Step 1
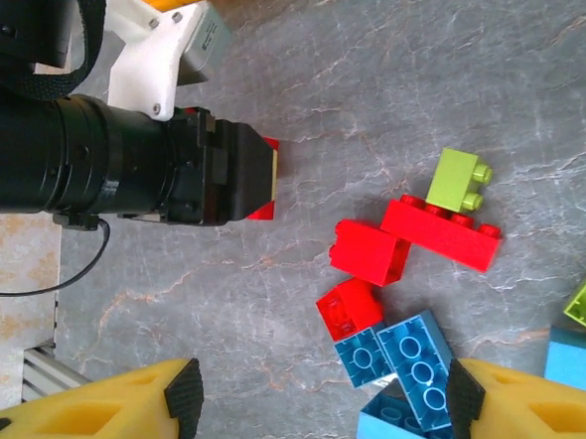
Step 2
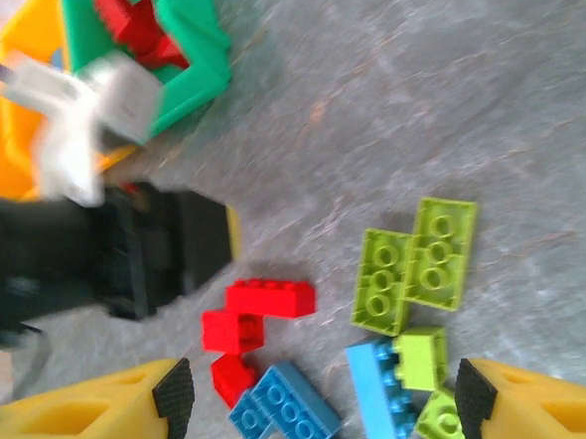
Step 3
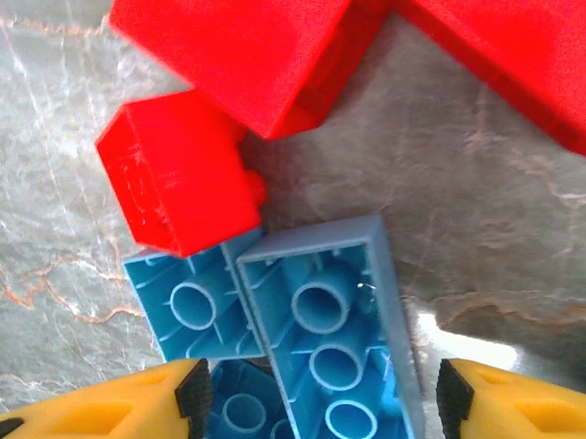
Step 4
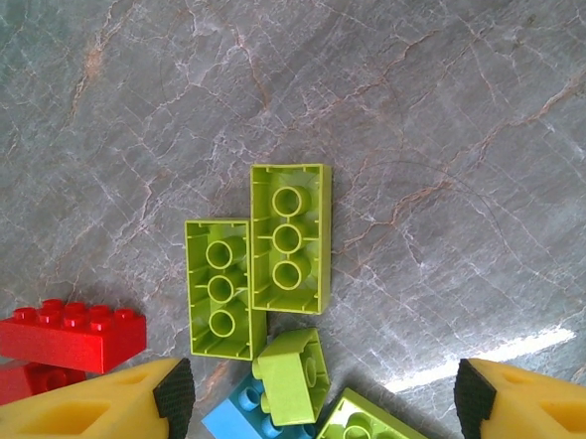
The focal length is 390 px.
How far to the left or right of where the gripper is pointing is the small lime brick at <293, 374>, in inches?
left by 0.5 in
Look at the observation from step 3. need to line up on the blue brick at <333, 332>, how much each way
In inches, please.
right by 0.1 in / up by 0.3 in
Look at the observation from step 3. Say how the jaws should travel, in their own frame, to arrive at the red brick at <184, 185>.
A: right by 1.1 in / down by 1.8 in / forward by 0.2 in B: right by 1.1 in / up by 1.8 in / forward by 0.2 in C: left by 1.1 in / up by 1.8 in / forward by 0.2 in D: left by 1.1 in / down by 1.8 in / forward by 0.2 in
C
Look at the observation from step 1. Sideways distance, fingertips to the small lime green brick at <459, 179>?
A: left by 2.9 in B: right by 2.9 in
B
